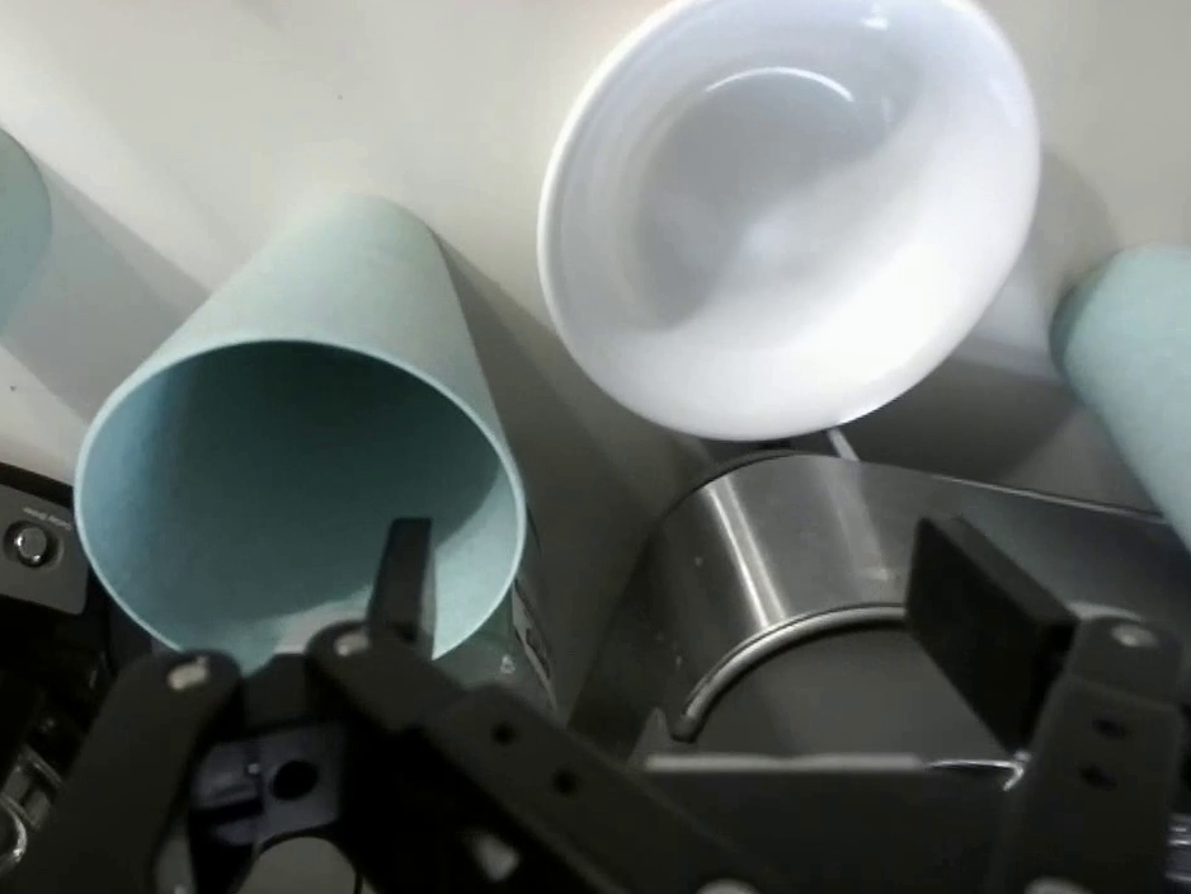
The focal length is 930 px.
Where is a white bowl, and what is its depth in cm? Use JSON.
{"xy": [791, 193], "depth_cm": 27.9}
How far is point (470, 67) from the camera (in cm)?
26.0
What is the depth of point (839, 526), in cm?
25.5
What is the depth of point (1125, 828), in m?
0.077
